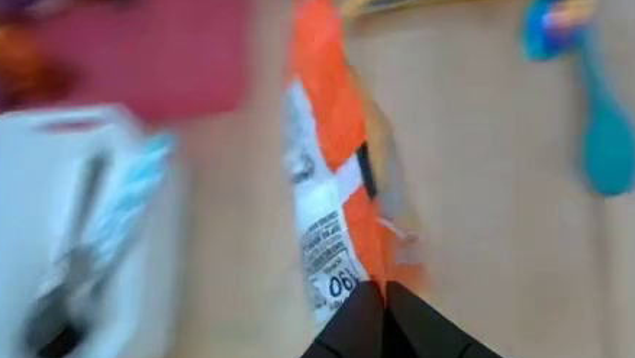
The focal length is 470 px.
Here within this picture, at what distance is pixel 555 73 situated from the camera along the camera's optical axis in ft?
1.062

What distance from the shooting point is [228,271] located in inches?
14.23

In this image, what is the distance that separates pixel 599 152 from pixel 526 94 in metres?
0.062

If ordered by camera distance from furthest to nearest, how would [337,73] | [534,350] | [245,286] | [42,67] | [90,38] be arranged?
1. [90,38]
2. [42,67]
3. [245,286]
4. [534,350]
5. [337,73]

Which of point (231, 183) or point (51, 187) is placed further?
point (51, 187)

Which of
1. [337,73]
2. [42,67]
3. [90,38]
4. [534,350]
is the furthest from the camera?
[90,38]

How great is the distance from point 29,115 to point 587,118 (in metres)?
0.390

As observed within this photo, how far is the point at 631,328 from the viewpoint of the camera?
10.81 inches

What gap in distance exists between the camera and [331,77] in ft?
0.409

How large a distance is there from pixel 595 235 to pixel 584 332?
6.2cm

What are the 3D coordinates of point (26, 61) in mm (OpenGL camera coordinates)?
(-241, 97, -401)

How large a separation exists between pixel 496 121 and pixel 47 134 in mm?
336

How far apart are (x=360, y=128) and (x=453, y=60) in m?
0.260

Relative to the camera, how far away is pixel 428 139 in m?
0.339

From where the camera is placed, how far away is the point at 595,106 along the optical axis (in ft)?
1.017

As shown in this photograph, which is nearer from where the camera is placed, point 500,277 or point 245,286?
point 500,277

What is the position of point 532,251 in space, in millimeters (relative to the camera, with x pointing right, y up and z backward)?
(142, -48, -302)

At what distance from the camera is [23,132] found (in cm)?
36.3

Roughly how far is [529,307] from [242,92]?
10.60 inches

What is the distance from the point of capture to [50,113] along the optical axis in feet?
1.124

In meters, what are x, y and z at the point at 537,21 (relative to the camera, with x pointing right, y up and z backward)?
(0.155, 0.111, -0.335)

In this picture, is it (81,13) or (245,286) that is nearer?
(245,286)

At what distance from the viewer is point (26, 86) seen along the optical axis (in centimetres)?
41.9
